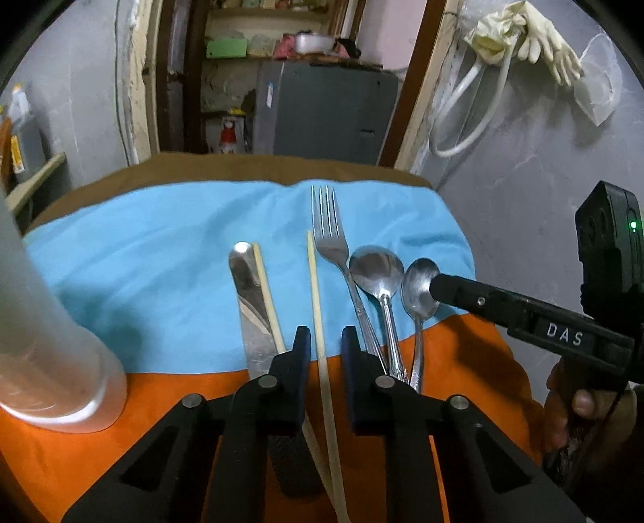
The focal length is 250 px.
the surface at (275,83) / the surface at (255,140) distance (inches) ... 17.1
Distance (the surface at (490,217), the surface at (528,272)) (inches) ... 7.1
the surface at (275,83) range from camera (inches) ... 26.6
distance camera to the surface at (490,217) (inches) ... 21.1
the surface at (532,281) distance to camera (inches) ... 16.8
depth at the surface at (366,95) (inches) ... 30.6
